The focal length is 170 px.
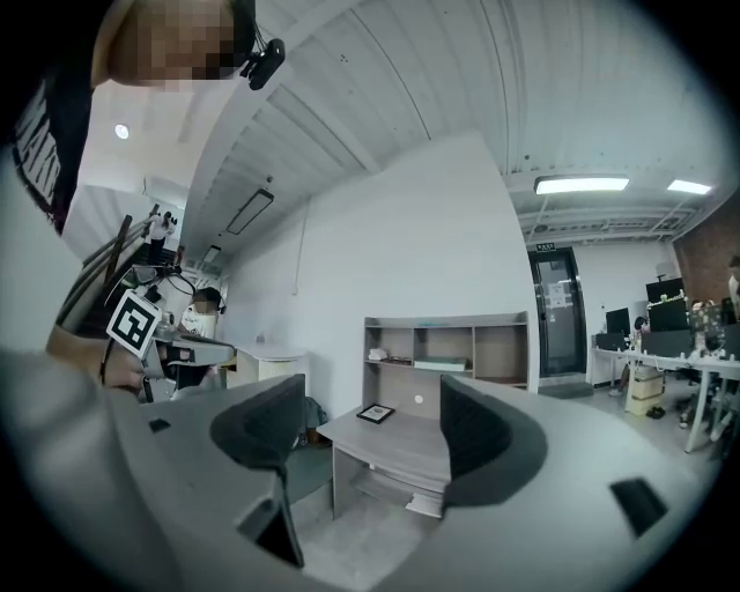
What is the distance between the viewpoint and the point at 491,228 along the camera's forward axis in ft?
2.835

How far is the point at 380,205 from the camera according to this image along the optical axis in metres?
1.350

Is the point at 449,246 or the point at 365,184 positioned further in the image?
the point at 365,184

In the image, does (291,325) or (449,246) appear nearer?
(449,246)

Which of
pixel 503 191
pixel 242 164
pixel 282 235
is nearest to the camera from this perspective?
pixel 503 191

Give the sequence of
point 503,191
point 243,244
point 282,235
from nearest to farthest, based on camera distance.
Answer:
point 503,191, point 282,235, point 243,244

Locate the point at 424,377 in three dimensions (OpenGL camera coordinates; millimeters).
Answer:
(321, -483, -929)

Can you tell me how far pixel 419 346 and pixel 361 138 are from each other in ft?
5.791

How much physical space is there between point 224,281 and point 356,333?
4424mm

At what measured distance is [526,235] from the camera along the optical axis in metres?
2.215

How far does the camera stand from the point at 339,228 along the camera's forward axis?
157.0 cm

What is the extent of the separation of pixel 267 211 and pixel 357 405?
8.854ft

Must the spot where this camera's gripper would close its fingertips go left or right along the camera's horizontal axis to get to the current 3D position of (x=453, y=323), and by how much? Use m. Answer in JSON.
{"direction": "right", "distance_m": 0.472}

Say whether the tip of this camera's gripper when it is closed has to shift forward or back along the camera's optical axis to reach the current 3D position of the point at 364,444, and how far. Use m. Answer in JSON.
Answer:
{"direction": "forward", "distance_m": 0.523}

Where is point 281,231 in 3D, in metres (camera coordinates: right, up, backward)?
(-1.255, 0.891, -2.265)

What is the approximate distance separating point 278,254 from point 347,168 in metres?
1.400

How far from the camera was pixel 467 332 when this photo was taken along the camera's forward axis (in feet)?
2.817

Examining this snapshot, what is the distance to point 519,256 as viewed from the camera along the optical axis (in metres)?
0.763

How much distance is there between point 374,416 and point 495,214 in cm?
138.4

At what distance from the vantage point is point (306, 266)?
1.729 m

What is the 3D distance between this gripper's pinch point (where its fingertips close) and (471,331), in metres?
0.938

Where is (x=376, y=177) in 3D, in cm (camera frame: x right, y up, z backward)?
(6.5, 109.0, -145.2)

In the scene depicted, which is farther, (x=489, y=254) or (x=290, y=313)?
(x=290, y=313)

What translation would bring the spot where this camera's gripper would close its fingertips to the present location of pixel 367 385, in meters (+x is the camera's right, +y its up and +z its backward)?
(-0.007, -0.515, -0.902)

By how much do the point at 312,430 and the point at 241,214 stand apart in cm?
238.5

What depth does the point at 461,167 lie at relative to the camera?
1020 millimetres

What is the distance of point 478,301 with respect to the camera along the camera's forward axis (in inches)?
33.59
